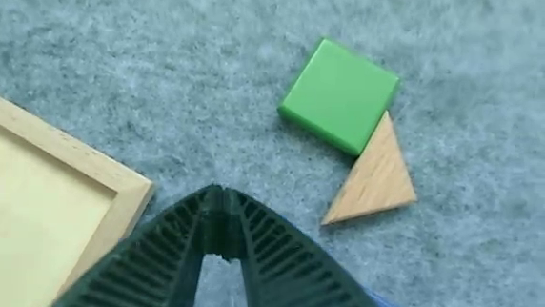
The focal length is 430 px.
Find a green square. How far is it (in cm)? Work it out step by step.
Pixel: (340, 96)
Opposite edges: (301, 74), (379, 118)
Size in pixels = √((379 − 301)² + (118 − 74)²) = 90 px
Actual size ≈ 3.4 cm
Depth = focal length × actual size ÷ size in pixels = 430 × 3.4 ÷ 90 = 16.2 cm
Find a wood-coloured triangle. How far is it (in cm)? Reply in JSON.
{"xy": [375, 174], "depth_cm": 15.6}
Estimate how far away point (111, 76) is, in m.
0.180
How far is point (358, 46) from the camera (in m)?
0.180
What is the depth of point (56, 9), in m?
0.190
